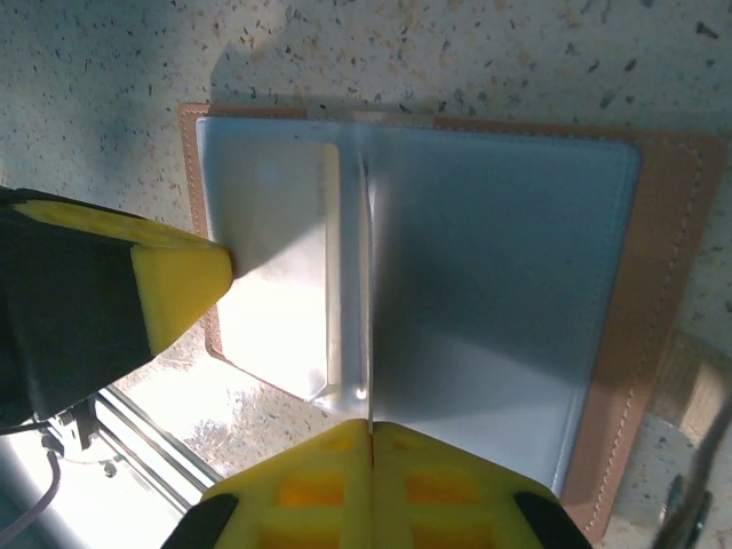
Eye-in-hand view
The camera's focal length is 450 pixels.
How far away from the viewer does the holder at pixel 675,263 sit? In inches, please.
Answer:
3.6 inches.
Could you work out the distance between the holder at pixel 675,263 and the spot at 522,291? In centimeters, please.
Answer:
3.2 centimeters.
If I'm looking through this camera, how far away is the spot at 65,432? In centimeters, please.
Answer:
35.6 centimeters.
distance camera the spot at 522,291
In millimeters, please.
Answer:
110 millimeters.
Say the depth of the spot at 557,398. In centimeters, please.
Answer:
11.5 centimeters.
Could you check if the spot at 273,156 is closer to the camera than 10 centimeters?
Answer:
No.
